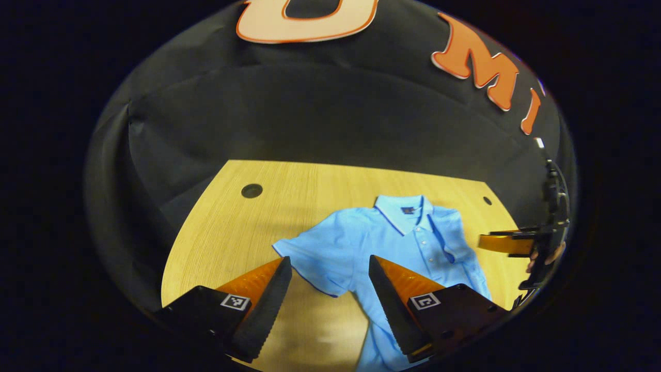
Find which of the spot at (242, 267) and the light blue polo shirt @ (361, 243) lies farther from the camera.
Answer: The light blue polo shirt @ (361, 243)
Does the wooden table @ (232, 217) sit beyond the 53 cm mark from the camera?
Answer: No
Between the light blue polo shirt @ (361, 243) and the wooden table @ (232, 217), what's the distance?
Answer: 27.5 cm
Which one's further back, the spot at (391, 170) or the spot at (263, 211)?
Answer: The spot at (391, 170)
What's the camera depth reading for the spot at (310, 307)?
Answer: 19.2 cm
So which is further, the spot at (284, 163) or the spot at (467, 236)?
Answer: The spot at (284, 163)
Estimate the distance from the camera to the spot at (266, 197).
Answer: 36.6 cm
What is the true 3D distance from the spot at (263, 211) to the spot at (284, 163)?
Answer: 20.5 cm
